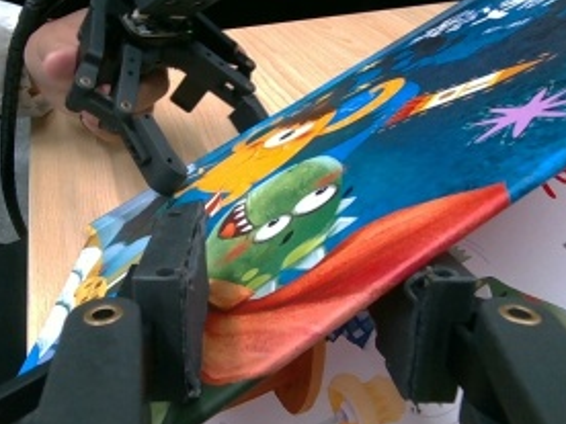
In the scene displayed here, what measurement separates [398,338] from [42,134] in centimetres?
35.4

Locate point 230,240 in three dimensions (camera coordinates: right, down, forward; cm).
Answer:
(-1.7, 0.9, 13.8)

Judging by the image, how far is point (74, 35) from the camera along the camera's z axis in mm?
256

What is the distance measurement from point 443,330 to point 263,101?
351 mm

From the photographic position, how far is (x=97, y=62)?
8.63 inches

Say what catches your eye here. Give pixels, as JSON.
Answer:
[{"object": "cover", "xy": [427, 136]}]

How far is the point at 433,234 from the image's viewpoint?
0.079 metres

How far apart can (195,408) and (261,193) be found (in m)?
0.097

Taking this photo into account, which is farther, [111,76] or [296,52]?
[296,52]

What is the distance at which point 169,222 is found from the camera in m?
0.092

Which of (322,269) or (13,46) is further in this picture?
(13,46)

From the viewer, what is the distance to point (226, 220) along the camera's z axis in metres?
0.161

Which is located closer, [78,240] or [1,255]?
[78,240]

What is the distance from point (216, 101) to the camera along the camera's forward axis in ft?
1.326

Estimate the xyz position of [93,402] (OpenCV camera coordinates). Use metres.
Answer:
(-0.021, 0.022, 0.049)

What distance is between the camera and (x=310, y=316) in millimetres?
82

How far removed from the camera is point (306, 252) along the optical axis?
96 millimetres

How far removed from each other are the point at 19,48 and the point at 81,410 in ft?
0.915
